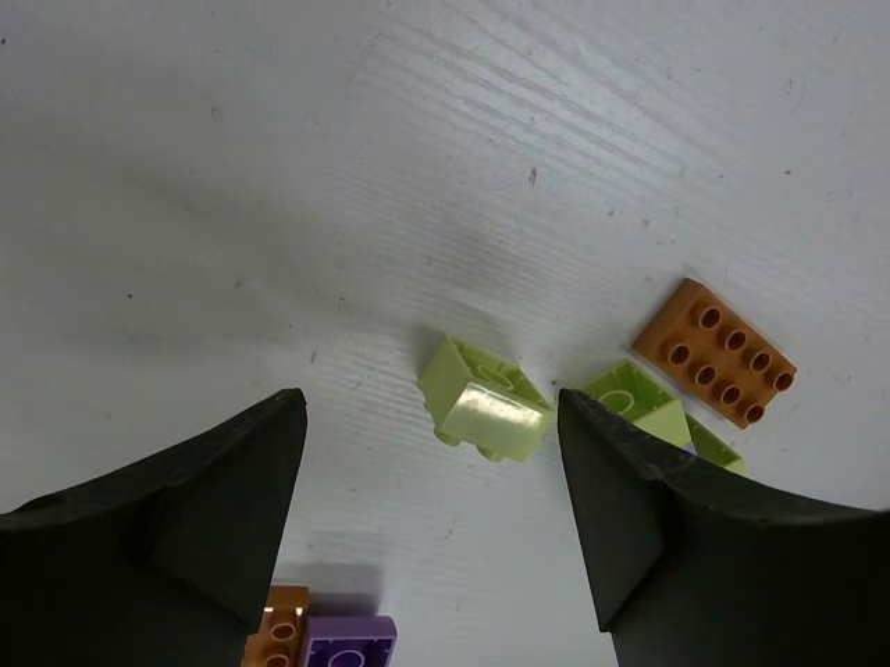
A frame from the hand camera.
true width of the small pale yellow-green plastic brick at x=483, y=403: 0.042 m
the small pale yellow-green plastic brick at x=483, y=403 distance from lens: 0.155 m
distance camera to the purple brick at x=338, y=639: 0.190 m
